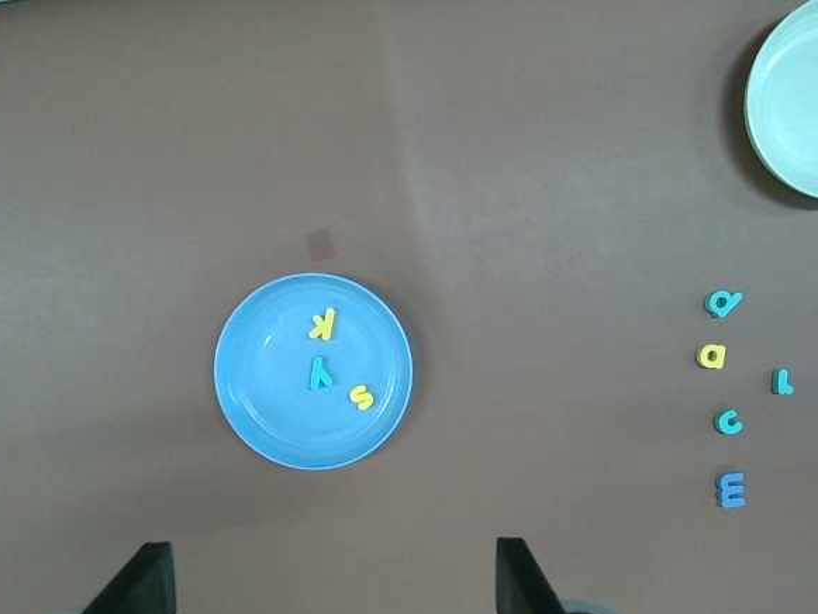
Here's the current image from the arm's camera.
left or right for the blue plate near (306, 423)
Left
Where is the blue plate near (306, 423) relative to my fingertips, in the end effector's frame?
5.9 cm to the left, 5.5 cm down and 39.9 cm forward
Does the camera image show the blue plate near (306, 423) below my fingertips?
No
